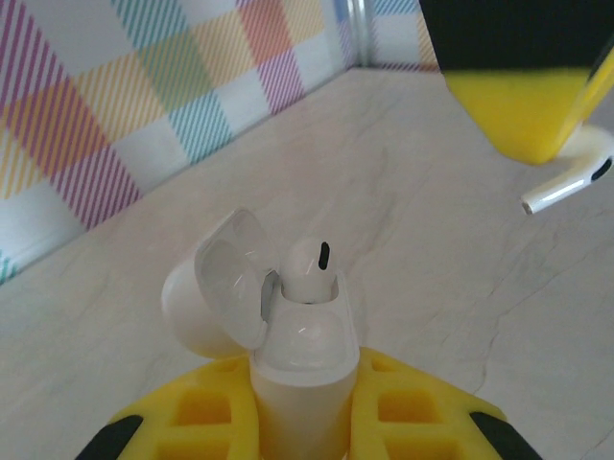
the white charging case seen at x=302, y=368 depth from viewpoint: 6.6 centimeters
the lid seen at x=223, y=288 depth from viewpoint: 7.3 centimeters
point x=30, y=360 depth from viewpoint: 33.4 centimeters
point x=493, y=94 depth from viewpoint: 9.9 centimeters
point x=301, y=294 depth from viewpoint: 9.1 centimeters
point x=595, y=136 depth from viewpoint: 10.5 centimeters
